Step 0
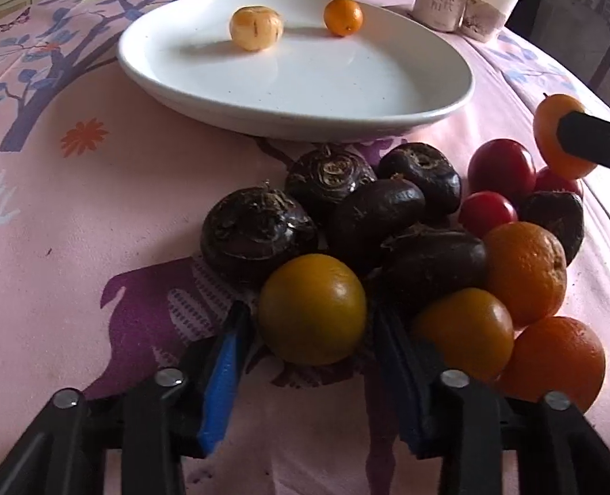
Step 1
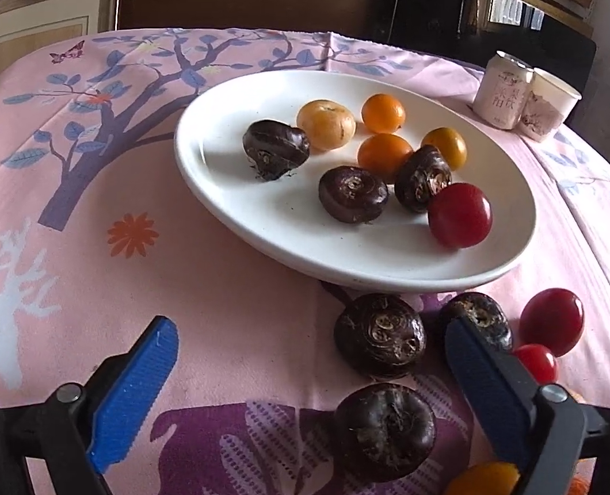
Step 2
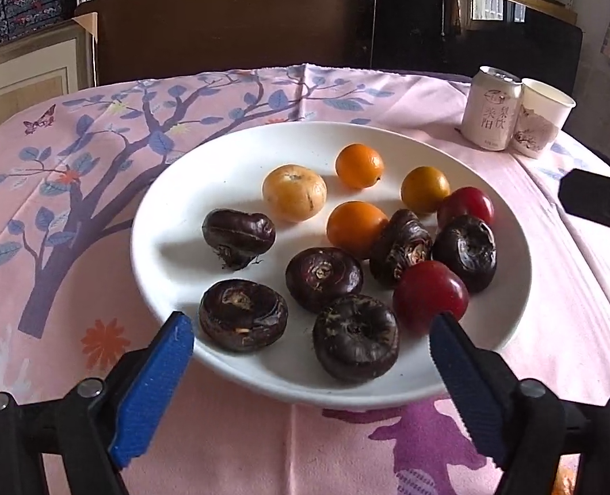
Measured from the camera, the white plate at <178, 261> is 21 cm away.
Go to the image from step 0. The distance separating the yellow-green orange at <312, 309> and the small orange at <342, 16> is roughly 28 cm.
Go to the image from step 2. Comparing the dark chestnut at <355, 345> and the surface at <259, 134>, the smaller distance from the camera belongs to the dark chestnut at <355, 345>.
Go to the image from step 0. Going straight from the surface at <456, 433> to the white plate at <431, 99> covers 22 cm.
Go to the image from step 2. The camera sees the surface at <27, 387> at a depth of 15 cm.
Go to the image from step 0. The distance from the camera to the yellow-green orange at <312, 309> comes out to 10 cm.
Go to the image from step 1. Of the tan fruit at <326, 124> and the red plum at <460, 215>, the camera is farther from the tan fruit.
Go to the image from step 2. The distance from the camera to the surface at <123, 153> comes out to 31 cm.
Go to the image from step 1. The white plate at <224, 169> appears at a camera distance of 22 cm.
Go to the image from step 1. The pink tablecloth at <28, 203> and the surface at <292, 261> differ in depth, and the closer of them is the surface at <292, 261>.
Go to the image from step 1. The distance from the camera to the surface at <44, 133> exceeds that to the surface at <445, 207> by 5 cm.
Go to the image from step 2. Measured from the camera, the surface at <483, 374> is 8 cm away.
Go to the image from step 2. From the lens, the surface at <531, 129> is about 34 cm away.
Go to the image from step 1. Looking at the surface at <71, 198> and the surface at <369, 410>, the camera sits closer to the surface at <369, 410>.
